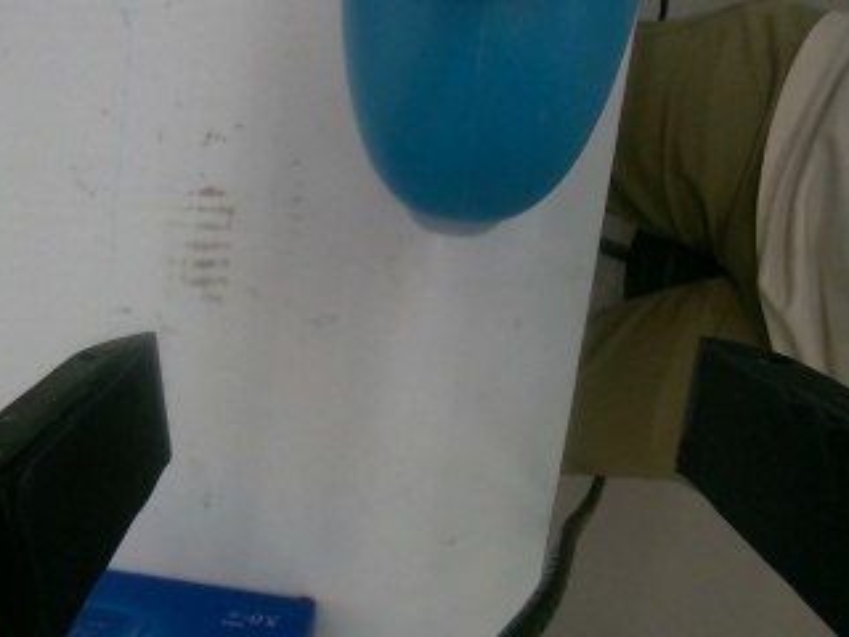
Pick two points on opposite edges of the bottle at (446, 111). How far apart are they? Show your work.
Physical span ~ 4.8 cm
Endpoints: (356, 111), (600, 111)
Apparent span = 600 - 356 = 244 px
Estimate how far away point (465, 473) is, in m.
0.36
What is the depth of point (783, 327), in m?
0.41
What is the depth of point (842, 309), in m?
0.38
